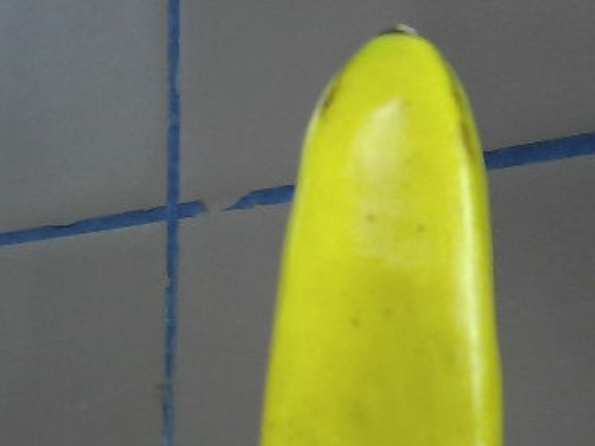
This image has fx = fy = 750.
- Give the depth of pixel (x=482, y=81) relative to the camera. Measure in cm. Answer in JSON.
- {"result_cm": 39.2}
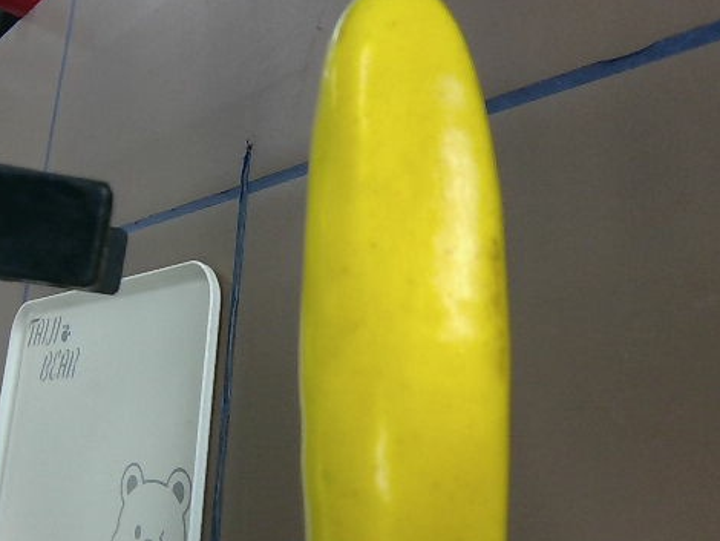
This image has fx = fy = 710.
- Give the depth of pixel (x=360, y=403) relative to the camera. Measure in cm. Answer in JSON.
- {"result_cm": 11.1}
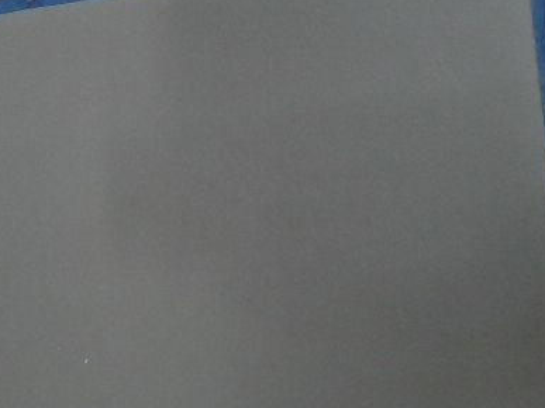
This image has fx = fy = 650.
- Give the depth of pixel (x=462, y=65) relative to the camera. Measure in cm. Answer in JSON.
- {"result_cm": 30.1}
